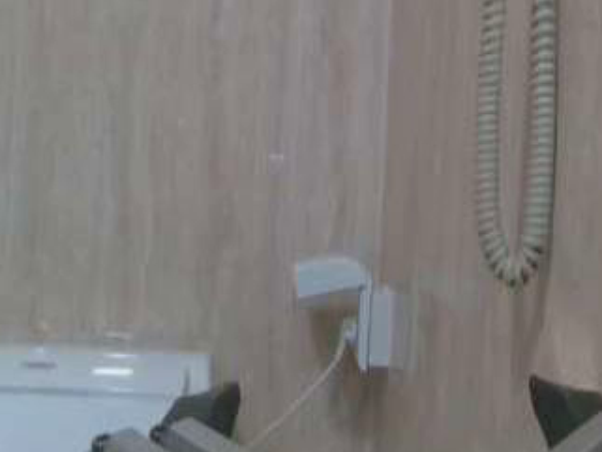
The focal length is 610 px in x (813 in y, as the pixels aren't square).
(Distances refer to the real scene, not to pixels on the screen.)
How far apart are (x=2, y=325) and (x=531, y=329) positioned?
793mm

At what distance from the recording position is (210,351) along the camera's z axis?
926 mm

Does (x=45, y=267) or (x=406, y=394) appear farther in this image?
(x=45, y=267)

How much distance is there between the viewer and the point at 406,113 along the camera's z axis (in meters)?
0.832

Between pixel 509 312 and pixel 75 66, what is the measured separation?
771 millimetres

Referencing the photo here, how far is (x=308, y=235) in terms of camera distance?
37.09 inches

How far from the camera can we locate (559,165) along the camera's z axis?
35.6 cm

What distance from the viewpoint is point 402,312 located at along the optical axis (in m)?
0.800

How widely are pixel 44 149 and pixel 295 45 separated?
1.317 ft

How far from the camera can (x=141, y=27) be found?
977 mm

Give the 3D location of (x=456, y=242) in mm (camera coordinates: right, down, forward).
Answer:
(152, 12, 577)

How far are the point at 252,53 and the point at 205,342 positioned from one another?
0.346 m

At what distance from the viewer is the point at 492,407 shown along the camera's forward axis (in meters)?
0.460

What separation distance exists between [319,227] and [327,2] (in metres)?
0.276

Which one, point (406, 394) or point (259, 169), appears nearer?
point (406, 394)

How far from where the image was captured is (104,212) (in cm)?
94.7

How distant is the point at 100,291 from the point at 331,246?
34.8 cm

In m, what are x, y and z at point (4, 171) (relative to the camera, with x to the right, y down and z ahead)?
(-0.442, -0.062, 0.952)

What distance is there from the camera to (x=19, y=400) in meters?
0.646

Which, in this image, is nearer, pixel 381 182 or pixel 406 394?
pixel 406 394

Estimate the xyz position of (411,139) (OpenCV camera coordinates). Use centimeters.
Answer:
(15.0, -8.7, 79.9)
